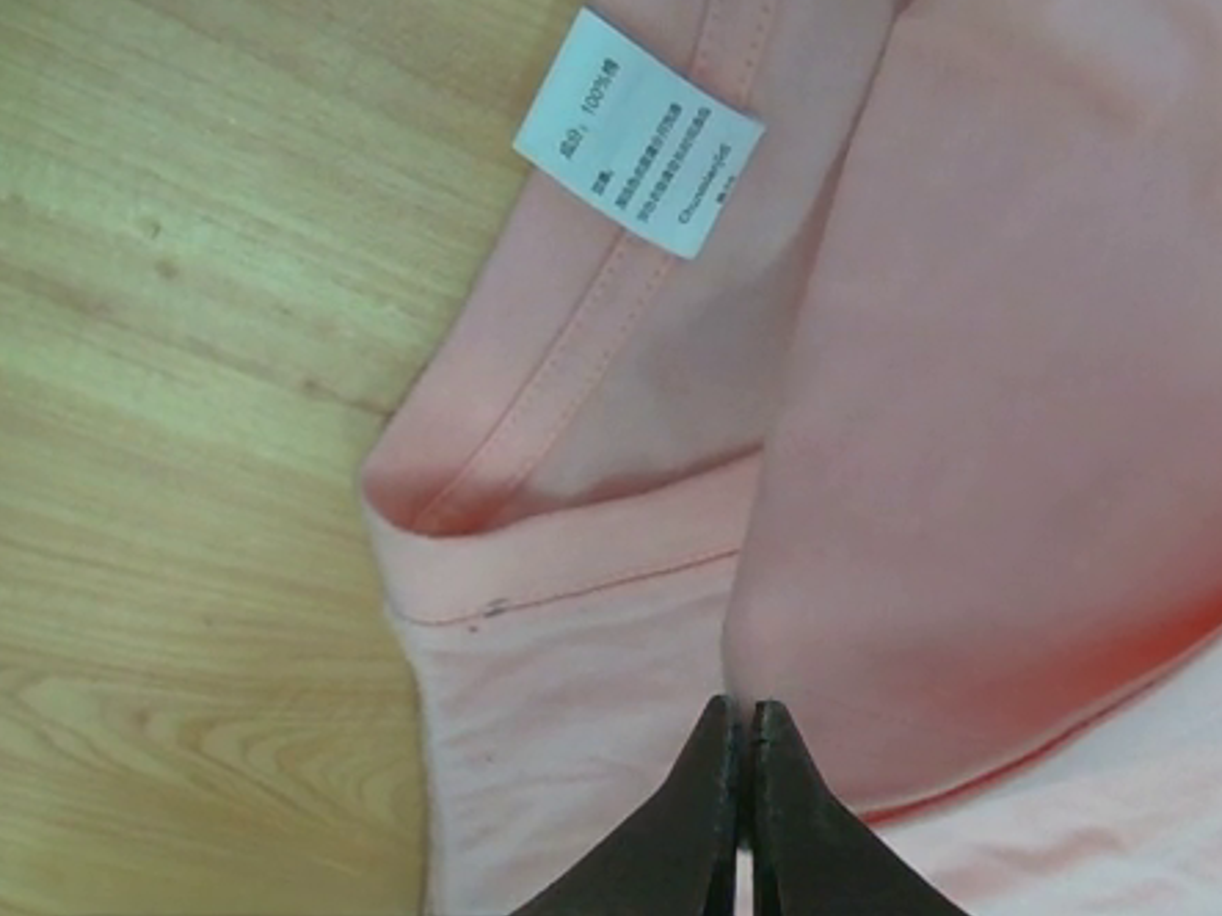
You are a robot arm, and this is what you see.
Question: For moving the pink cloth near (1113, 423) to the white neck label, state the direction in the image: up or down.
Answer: up

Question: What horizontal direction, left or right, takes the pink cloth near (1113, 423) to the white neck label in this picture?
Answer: left

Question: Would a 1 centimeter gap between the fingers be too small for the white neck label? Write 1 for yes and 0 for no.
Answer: 1

